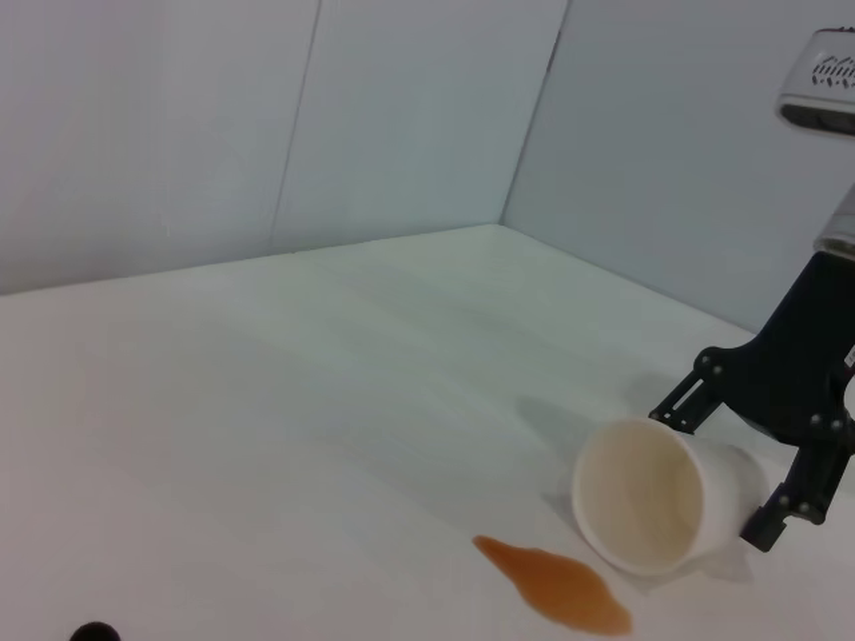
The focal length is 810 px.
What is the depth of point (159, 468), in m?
0.354
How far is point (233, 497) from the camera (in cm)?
35.1
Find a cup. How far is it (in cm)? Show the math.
Location: (663, 497)
Edge pixels: (573, 474), (740, 528)
Span in the image = sqrt((740 - 573)^2 + (528 - 474)^2) = 176 px
Real span: about 8.5 cm
Distance from the camera = focal length * real span / span in the image = 810 * 8.5 / 176 = 39.1 cm
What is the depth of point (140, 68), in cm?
48.7
